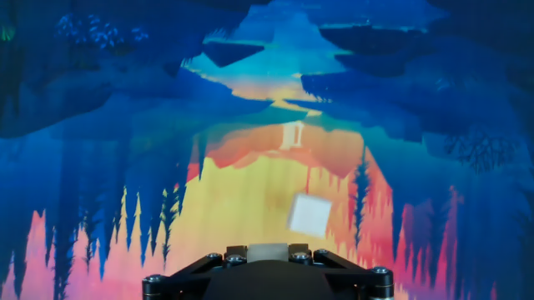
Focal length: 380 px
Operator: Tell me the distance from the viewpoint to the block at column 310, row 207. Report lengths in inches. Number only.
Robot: 12.8
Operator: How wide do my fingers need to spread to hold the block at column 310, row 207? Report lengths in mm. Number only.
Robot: 33
